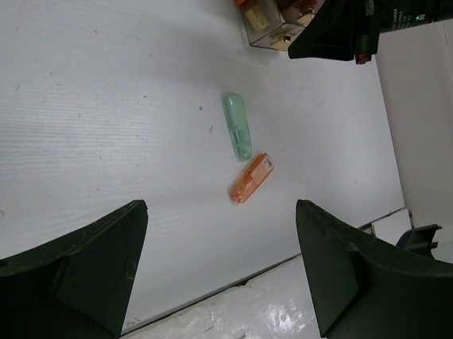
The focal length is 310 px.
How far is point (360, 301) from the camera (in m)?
0.077
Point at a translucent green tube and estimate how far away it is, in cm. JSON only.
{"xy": [237, 126], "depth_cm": 38.6}
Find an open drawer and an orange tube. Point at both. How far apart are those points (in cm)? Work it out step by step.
Open drawer: pixel (273, 18), depth ~ 40.6 cm
Orange tube: pixel (251, 178), depth ~ 38.7 cm
Gap across the image ~ 21.3 cm
Depth gap = 40.6 - 38.7 = 1.9 cm
Total distance = sqrt(gap across the image**2 + depth gap**2) = sqrt(21.3**2 + 1.9**2) = 21.4 cm
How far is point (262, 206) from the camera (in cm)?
40.9
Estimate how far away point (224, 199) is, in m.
0.368
